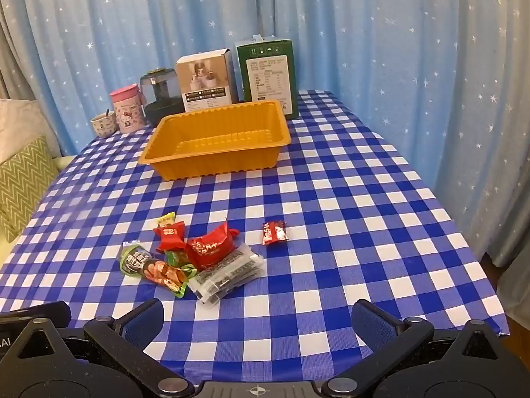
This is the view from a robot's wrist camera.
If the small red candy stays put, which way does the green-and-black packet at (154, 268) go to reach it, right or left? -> right
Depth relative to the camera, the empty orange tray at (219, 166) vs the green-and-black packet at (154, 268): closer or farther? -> farther
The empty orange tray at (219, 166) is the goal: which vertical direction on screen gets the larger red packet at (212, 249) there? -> up
